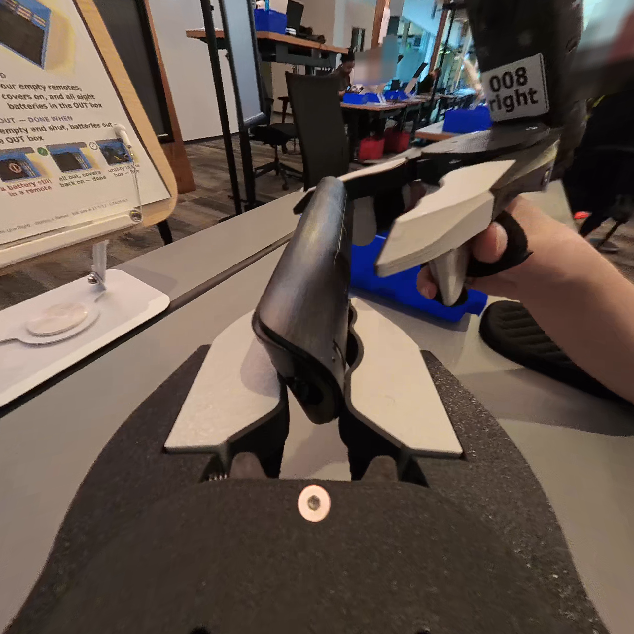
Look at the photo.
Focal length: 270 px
Of the grey worktop near (86, 429) and the black remote near (305, 291), nearest the camera position is the black remote.
Along the camera's viewing axis, the spot at pixel (481, 160) is 14.6 centimeters out.
The distance between the lens and the spot at pixel (546, 28) is 12.7 centimeters.
